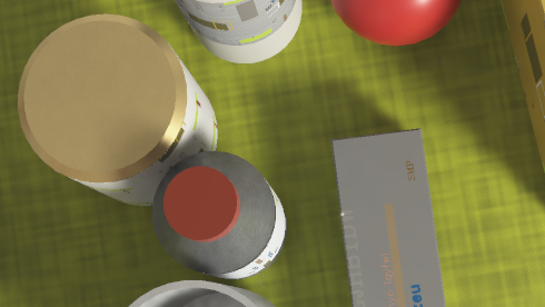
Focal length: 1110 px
For this image, determine the depth of the can at pixel (112, 107). [centimeters]
47.3 cm.

Camera distance of the spot at (353, 245)? [centimeters]
53.1 cm.

Need to know the nearer one: the bottle at pixel (219, 216) or the spot at (31, 17).
The bottle at pixel (219, 216).

The spot at (99, 295) or the spot at (120, 22): which one is farther away from the camera?
The spot at (99, 295).

